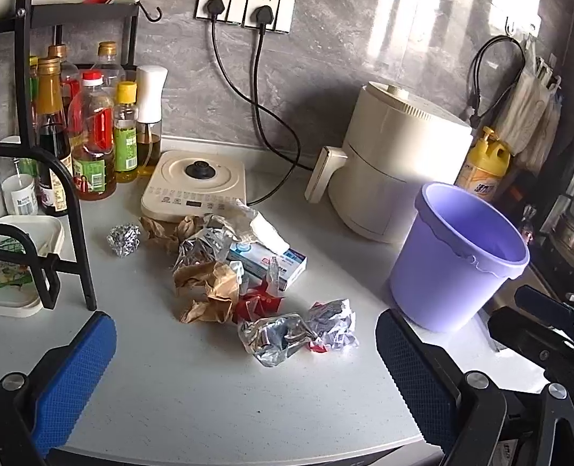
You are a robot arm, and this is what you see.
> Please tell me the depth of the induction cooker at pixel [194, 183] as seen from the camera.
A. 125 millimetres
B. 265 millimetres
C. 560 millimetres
C.
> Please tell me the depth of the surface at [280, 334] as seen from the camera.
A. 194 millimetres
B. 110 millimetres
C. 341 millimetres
C.
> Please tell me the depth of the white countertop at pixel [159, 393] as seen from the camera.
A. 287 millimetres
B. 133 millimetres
A.
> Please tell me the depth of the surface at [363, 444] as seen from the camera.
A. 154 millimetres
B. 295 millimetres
B.
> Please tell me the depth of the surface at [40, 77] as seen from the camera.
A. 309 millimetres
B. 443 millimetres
A.
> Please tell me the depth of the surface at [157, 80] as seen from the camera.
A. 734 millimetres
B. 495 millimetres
B.
